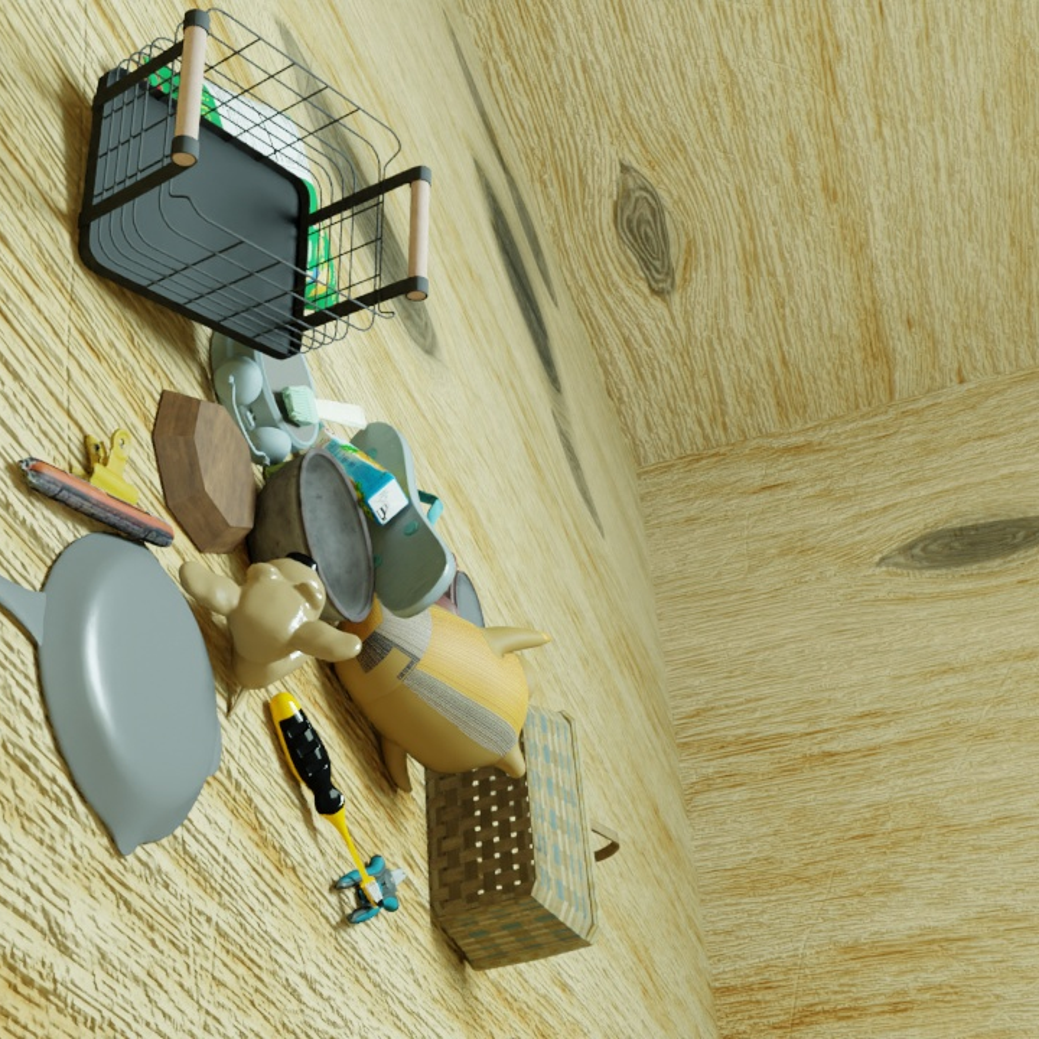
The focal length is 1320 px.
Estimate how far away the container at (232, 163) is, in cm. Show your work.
Opposite edges: (82, 189), (431, 187)
True span across the view ≈ 25.1 cm
Apparent span = √((431 − 82)² + (189 − 187)²) = 349 px
Depth = focal length × true span / apparent span = 1320 × 25.1 / 349 = 94.9 cm
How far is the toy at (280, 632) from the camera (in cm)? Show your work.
Opposite edges: (183, 563), (237, 703)
True span across the view ≈ 10.6 cm
Apparent span = √((237 − 183)² + (703 − 563)²) = 150 px
Depth = focal length × true span / apparent span = 1320 × 10.6 / 150 = 93.3 cm
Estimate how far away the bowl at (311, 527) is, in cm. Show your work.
Opposite edges: (324, 451), (324, 619)
True span across the view ≈ 13.6 cm
Apparent span = 619 − 451 = 168 px
Depth = focal length × true span / apparent span = 1320 × 13.6 / 168 = 106.9 cm
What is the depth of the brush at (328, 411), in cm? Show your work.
Opposite edges: (281, 405), (362, 408)
True span across the view ≈ 7.1 cm
Apparent span = √((362 − 281)² + (408 − 405)²) = 81 px
Depth = focal length × true span / apparent span = 1320 × 7.1 / 81 = 115.7 cm
